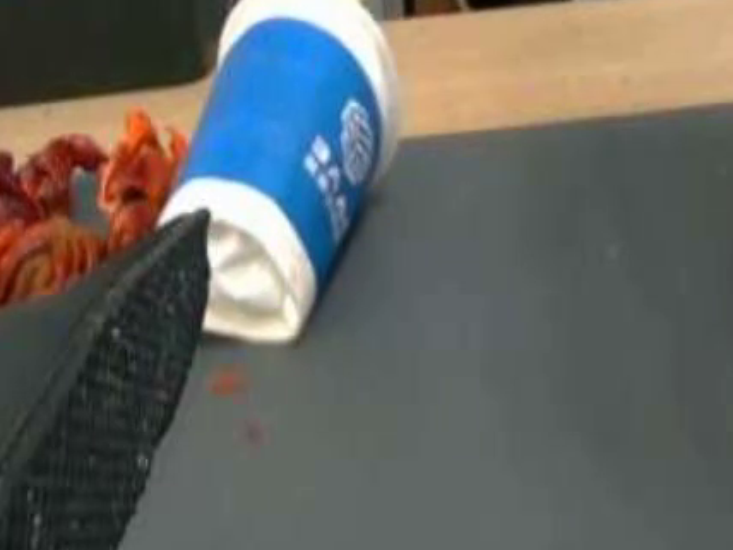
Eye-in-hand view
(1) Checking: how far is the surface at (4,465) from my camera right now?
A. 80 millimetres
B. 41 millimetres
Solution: A
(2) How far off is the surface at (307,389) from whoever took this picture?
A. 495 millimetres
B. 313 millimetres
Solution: B
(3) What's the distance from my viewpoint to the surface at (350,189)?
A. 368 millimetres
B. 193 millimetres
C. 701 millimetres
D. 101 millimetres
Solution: A
